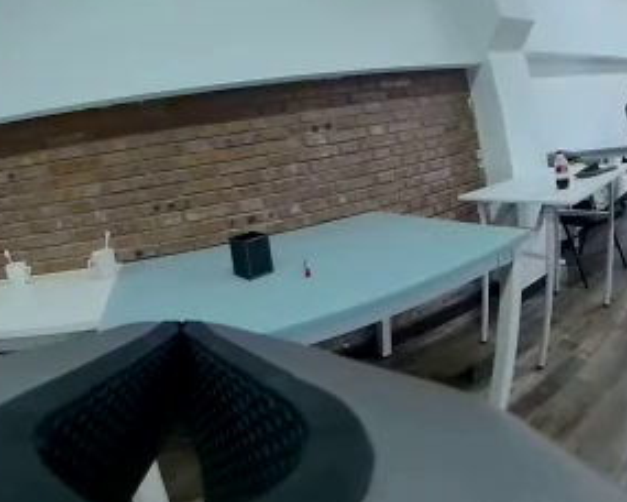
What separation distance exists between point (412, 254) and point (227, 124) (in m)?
0.880

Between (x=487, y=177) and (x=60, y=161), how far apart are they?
2275 mm

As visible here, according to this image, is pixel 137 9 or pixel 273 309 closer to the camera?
pixel 273 309

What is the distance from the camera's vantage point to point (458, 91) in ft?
6.153

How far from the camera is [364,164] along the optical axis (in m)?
1.633

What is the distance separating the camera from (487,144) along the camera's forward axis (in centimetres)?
195.4

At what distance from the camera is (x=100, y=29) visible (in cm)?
87.7

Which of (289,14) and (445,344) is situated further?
(445,344)

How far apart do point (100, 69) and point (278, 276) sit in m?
0.980

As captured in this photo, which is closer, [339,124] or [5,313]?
[5,313]

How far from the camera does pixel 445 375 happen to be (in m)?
1.661

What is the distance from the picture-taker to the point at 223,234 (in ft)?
4.522

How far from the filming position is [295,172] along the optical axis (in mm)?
1480

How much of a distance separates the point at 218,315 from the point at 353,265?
405 millimetres

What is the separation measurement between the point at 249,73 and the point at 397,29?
32.77 inches

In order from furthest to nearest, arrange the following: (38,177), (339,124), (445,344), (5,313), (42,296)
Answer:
(445,344), (339,124), (38,177), (42,296), (5,313)

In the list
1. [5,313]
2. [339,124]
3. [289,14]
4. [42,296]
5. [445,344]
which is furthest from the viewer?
[445,344]

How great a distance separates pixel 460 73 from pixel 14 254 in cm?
252.0

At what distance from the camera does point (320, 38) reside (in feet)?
4.253

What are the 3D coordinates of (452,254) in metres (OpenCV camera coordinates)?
(0.360, 0.017, 0.922)

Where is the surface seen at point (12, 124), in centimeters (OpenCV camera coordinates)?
(-117.6, -46.0, 88.5)

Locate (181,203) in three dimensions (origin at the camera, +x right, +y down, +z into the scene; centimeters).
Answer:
(-52.6, -18.0, 127.6)

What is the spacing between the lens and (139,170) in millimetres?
1174
